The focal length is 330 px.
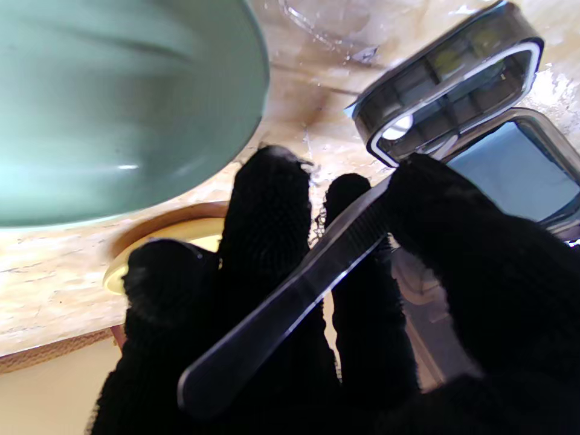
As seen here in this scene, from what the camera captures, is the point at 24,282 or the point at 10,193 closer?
the point at 10,193

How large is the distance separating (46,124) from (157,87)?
31 millimetres

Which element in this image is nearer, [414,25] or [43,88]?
[43,88]

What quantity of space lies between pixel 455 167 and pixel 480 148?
0.015 metres

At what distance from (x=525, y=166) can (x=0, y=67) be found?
19.3cm

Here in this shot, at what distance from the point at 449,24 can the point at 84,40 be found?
0.371 ft

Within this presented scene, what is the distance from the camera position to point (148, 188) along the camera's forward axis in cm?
11.8

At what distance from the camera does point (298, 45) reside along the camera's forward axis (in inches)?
4.03

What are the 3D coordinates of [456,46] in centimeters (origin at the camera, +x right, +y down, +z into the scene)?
(6.2, -6.3, 11.7)

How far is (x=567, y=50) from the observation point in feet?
0.524

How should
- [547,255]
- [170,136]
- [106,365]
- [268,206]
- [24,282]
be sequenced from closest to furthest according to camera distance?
[547,255], [268,206], [170,136], [24,282], [106,365]

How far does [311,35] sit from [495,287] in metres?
0.087

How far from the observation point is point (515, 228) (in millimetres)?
62

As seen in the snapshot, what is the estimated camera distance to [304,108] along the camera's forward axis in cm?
13.4

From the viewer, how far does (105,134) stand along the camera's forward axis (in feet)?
0.328

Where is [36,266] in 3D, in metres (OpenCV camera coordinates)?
(-0.137, 0.027, 0.188)

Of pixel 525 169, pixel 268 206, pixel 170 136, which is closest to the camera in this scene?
pixel 268 206

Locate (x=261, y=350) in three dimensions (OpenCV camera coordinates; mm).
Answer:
(-6, 28, 72)

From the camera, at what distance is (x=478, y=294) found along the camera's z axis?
60mm

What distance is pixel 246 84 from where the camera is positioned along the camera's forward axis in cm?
8.5

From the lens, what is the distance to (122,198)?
0.384 feet

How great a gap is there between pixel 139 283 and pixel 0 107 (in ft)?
0.188

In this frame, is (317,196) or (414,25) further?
(317,196)
